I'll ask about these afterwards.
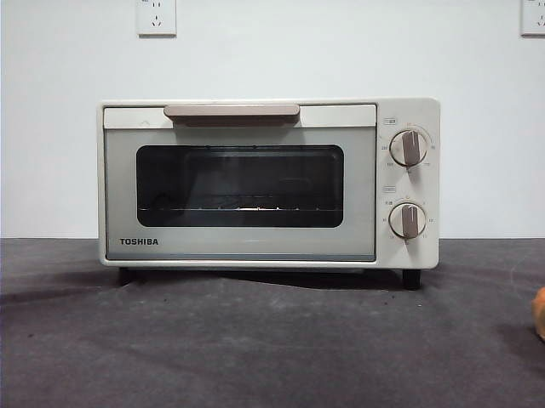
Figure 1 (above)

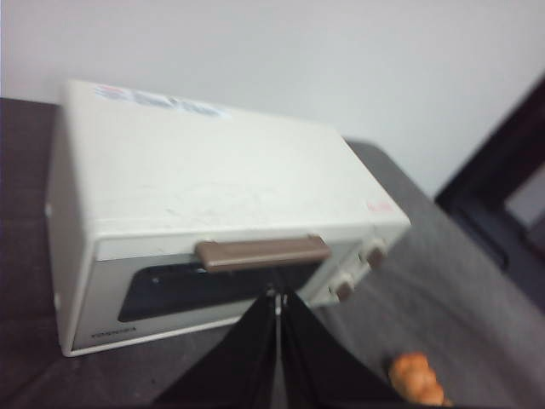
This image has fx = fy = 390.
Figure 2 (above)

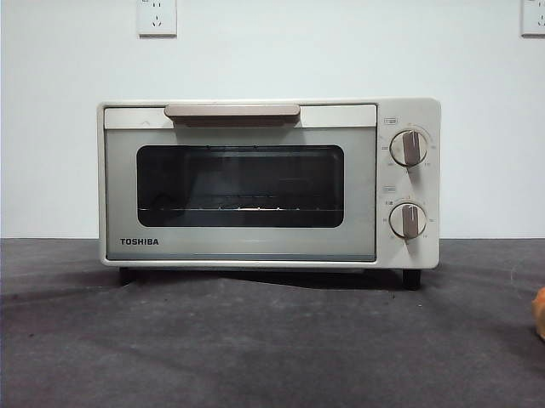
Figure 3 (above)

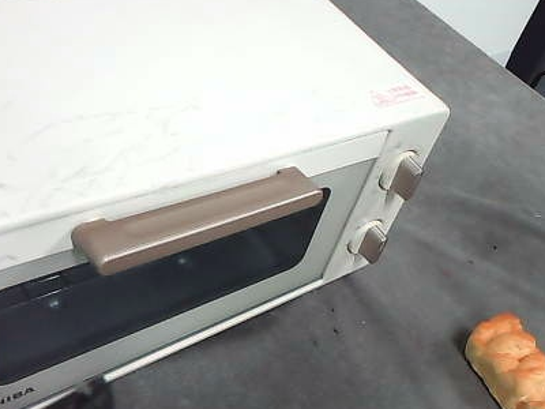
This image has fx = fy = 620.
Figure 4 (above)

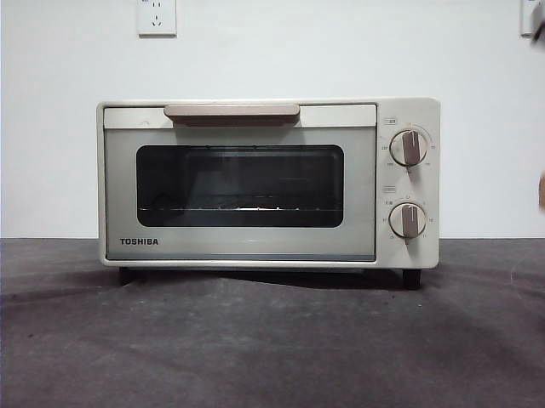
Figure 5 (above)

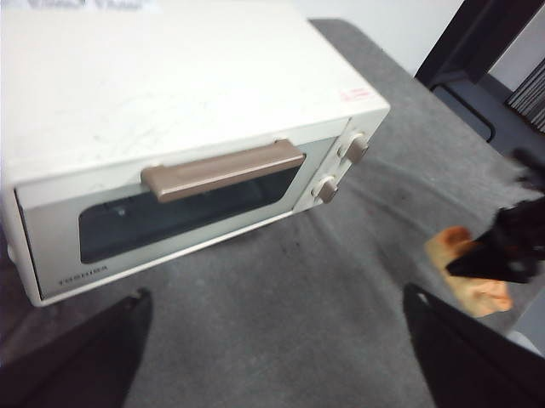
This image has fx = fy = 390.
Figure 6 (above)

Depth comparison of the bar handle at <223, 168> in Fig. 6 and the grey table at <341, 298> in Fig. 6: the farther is the grey table.
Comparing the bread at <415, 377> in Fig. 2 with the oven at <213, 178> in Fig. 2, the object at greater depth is the bread.
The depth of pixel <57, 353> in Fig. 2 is 39.0 cm.
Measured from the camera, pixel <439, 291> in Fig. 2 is 76.3 cm away.
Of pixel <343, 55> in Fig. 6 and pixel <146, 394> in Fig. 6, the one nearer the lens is pixel <146, 394> in Fig. 6.
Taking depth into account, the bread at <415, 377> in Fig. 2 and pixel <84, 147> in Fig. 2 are 47.9 cm apart.
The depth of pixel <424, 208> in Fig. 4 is 69.1 cm.
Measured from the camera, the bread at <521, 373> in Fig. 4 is 48.6 cm away.
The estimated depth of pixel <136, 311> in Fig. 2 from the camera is 36.7 cm.
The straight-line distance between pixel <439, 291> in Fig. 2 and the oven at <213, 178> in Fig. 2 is 58.1 cm.
